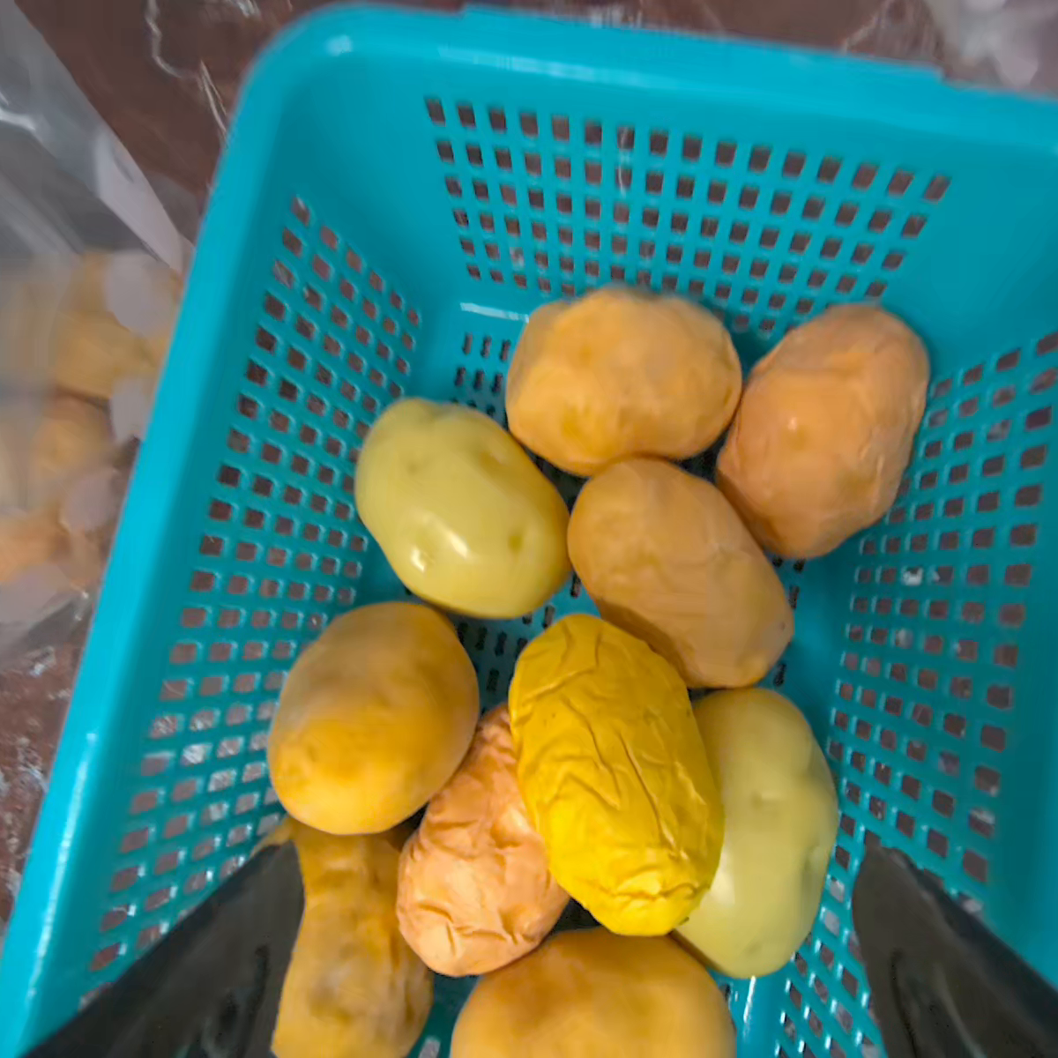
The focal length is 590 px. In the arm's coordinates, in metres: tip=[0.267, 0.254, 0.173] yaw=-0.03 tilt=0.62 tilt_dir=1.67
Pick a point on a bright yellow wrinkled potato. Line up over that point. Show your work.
Bright yellow wrinkled potato: pixel (610, 773)
Spot straight below the gripper: (599, 773)
Gap right in the image ≈ 0.003 m
Gap up in the image ≈ -0.001 m
Image right, in the arm's axes = (cos(yaw), sin(yaw)) = (cos(-0.03), sin(-0.03)) = (1.000, -0.030)
Image up, in the arm's axes = (-sin(yaw), cos(yaw)) = (0.030, 1.000)
Move = gap right × image right + gap up × image up = 0.003 × (1.000, -0.030) + (-0.001) × (0.030, 1.000) = (0.003, -0.001) m
New position = tip + move = (0.267, 0.254) + (0.003, -0.001) = (0.270, 0.253) m
Distance to move = √(0.003² + (-0.001)²) = 0.003 m
Lined up before moving (within 0.02 m)? 0.003 < 0.02, so yes
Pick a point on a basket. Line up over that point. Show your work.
Basket: pixel (661, 53)
Spot straight below the gripper: (599, 773)
Gap right in the image ≈ 0.018 m
Gap up in the image ≈ 0.189 m
Image right, in the arm's axes = (cos(yaw), sin(yaw)) = (cos(-0.03), sin(-0.03)) = (1.000, -0.030)
Image up, in the arm's axes = (-sin(yaw), cos(yaw)) = (0.030, 1.000)
Move = gap right × image right + gap up × image up = 0.018 × (1.000, -0.030) + 0.189 × (0.030, 1.000) = (0.024, 0.188) m
New position = tip + move = (0.267, 0.254) + (0.024, 0.188) = (0.291, 0.442) m
Distance to move = √(0.024² + 0.188²) = 0.190 m
Lined up before moving (within 0.02 m)? 0.190 ≥ 0.02, so no
